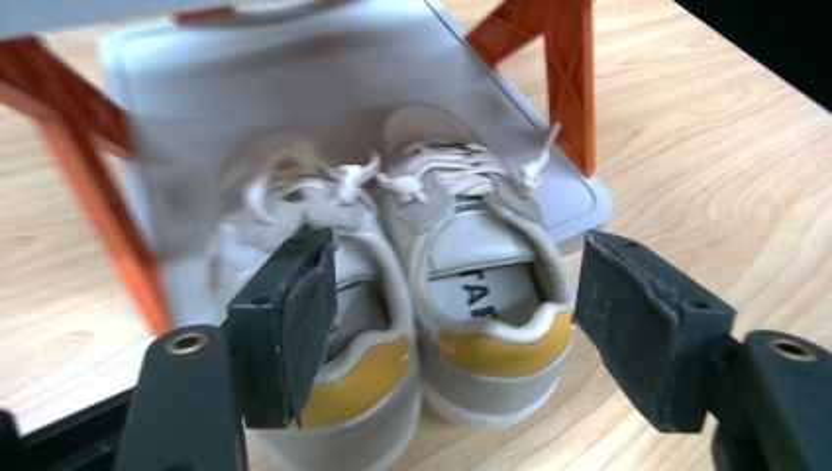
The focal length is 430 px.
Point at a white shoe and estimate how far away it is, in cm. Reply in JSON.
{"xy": [460, 210], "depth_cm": 16.4}
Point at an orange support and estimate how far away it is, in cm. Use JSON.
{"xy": [568, 81], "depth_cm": 24.2}
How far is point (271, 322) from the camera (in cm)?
6.8
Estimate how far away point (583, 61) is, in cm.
22.9
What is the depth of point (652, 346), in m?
0.08
